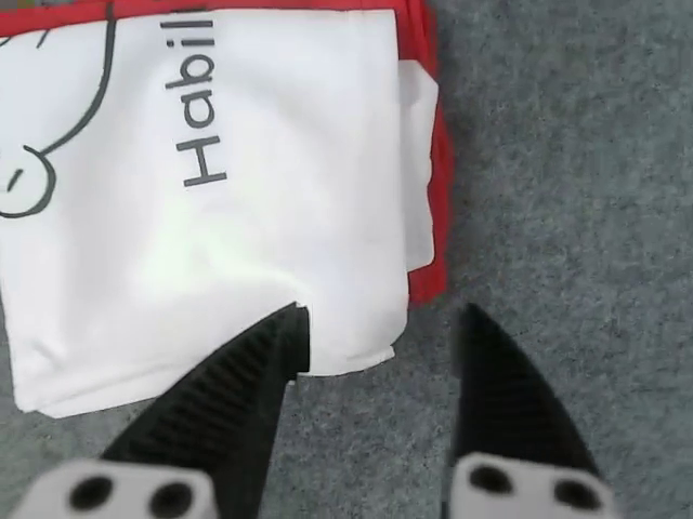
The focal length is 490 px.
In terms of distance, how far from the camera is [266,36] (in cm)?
18.1

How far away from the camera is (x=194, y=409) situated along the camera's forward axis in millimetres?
93

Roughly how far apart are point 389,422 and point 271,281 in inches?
4.50

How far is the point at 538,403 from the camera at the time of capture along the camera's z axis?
0.09 meters

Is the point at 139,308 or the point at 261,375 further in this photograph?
the point at 139,308

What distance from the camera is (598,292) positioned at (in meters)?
0.25

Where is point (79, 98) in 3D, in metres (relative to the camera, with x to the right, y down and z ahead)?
(-0.094, -0.056, 0.179)

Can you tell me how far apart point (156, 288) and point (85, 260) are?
2.8 cm

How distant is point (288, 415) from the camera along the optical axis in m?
0.24

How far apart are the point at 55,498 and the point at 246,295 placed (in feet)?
0.37

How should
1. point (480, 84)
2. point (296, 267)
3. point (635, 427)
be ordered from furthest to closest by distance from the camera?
1. point (635, 427)
2. point (480, 84)
3. point (296, 267)

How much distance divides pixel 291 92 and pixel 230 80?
0.92 inches

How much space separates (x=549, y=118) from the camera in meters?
0.23

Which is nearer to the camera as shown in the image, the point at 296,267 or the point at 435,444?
the point at 296,267

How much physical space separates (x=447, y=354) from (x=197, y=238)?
0.449 ft

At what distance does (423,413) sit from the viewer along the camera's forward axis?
25.0 centimetres

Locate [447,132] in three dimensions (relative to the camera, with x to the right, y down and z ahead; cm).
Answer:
(5.0, -5.7, 23.1)

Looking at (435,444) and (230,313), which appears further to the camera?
(435,444)

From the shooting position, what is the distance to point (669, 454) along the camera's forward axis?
271 mm

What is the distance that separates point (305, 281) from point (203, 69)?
87mm

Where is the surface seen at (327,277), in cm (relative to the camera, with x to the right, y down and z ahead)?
(-0.5, 0.9, 17.6)

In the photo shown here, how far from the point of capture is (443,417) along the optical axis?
25.2 cm

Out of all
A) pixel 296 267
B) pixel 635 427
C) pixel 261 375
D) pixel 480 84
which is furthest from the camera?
pixel 635 427
